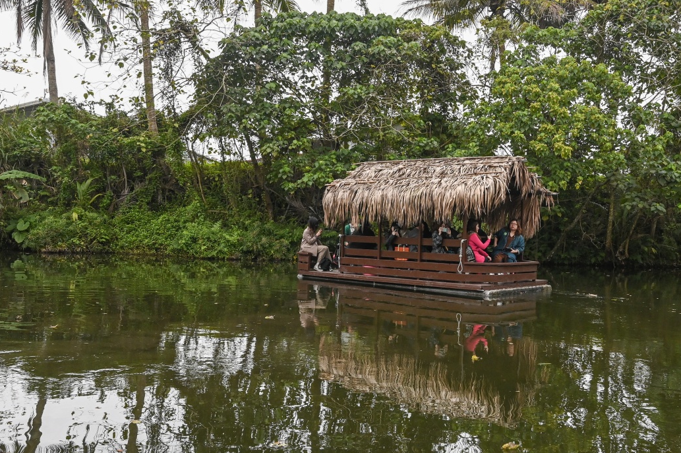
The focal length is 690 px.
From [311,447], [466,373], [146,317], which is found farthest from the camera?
[146,317]

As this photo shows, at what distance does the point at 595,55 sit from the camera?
1998 cm

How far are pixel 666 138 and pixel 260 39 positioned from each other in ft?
40.3

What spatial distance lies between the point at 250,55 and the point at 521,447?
18197mm

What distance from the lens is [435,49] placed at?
70.3 ft

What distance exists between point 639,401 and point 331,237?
1703 centimetres

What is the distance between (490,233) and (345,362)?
815 centimetres

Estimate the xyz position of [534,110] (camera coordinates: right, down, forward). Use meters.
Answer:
(5.09, -3.03, 17.59)

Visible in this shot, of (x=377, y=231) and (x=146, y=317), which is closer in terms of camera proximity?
(x=146, y=317)

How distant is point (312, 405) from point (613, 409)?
259cm

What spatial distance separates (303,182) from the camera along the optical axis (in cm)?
2058

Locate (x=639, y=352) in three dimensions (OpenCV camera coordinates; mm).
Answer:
(3649, 1538, 8152)

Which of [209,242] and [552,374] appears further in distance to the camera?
[209,242]

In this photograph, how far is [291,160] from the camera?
2138 centimetres

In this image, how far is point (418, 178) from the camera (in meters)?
14.5

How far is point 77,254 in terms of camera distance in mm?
23686

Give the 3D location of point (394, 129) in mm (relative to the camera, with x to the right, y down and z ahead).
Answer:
(1617, -2876, 20304)

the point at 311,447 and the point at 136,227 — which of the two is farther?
the point at 136,227

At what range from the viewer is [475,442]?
5.03 m

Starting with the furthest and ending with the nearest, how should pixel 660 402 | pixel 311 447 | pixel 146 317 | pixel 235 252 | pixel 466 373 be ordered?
1. pixel 235 252
2. pixel 146 317
3. pixel 466 373
4. pixel 660 402
5. pixel 311 447

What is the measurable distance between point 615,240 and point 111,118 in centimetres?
1855

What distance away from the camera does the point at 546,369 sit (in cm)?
723

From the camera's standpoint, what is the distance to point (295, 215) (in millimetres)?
24718
